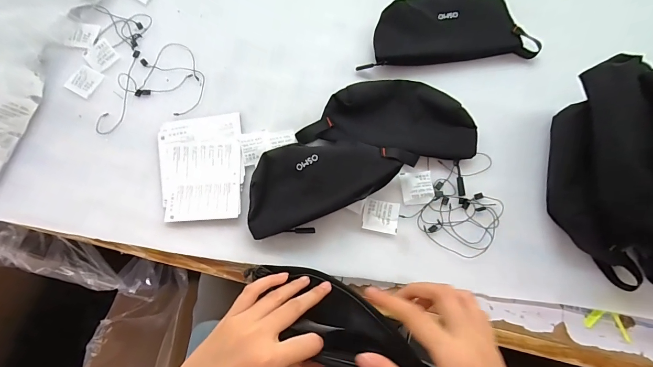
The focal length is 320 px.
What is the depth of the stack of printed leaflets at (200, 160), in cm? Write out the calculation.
Opposite edges: (200, 117), (200, 220)
Actual span ≈ 13.2 cm
Span in the image = 220 - 117 = 103 px
Depth = focal length * actual span / span in the image = 320 * 13.2 / 103 = 41.0 cm
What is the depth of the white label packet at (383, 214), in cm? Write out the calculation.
Opposite edges: (362, 213), (398, 219)
Actual span ≈ 4.4 cm
Span in the image = sqrt((398 - 362)^2 + (219 - 213)^2) = 36 px
Depth = focal length * actual span / span in the image = 320 * 4.4 / 36 = 39.1 cm
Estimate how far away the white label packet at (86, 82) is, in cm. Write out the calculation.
Opposite edges: (94, 69), (74, 93)
Actual span ≈ 4.3 cm
Span in the image = sqrt((94 - 74)^2 + (93 - 69)^2) = 31 px
Depth = focal length * actual span / span in the image = 320 * 4.3 / 31 = 44.4 cm
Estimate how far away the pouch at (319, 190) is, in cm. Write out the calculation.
Opposite edges: (247, 220), (409, 155)
Actual span ≈ 20.2 cm
Span in the image = sqrt((409 - 247)^2 + (220 - 155)^2) = 175 px
Depth = focal length * actual span / span in the image = 320 * 20.2 / 175 = 36.9 cm
